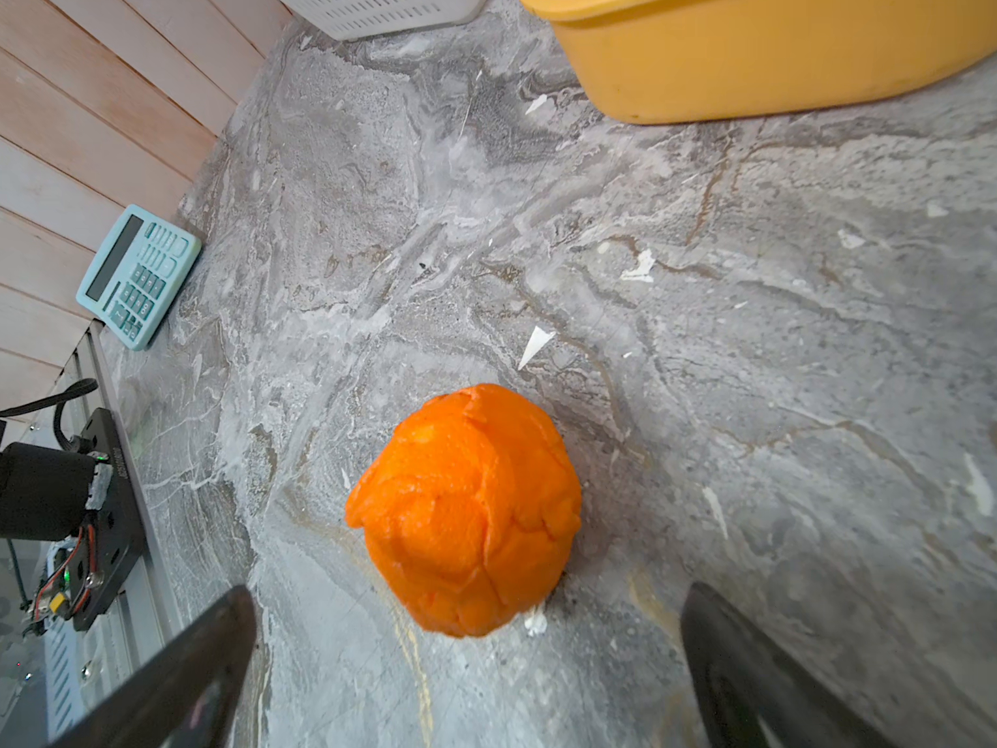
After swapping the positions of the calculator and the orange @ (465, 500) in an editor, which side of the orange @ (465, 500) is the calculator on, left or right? right
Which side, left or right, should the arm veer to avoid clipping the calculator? right
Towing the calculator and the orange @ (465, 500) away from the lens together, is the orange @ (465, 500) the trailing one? yes
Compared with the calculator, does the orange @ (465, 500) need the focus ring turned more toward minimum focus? yes
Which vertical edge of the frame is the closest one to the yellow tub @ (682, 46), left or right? right
